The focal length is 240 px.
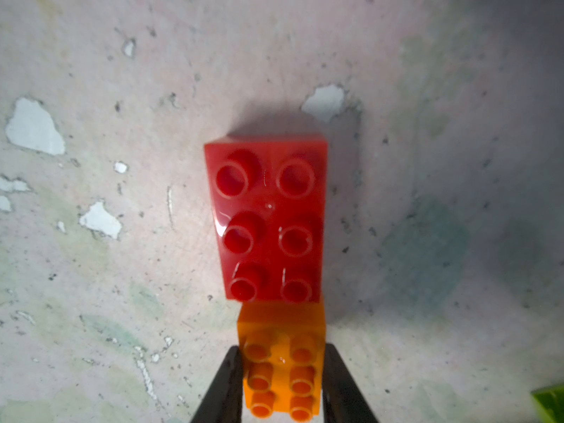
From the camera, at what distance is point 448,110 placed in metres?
0.073

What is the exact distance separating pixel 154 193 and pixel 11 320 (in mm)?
117

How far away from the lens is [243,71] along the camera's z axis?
0.073 metres

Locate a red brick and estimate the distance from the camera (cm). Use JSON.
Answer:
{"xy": [269, 219], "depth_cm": 6.7}

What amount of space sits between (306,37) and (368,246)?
2.65 inches

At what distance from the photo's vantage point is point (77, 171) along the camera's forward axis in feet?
0.289

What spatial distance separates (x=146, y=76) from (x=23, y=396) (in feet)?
0.679

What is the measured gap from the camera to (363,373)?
11.5cm

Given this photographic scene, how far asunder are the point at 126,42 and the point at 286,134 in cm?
5.5

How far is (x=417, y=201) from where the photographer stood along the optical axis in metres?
0.083

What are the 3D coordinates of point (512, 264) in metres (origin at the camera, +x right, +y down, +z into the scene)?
(0.084, 0.018, 0.089)

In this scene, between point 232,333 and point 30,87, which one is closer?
point 30,87

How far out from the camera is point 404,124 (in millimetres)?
75

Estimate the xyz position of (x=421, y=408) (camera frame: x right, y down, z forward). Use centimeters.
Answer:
(7.1, 9.4, 12.0)

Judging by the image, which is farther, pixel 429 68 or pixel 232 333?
pixel 232 333

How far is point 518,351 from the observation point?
0.103m

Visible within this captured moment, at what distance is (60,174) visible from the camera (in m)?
0.089
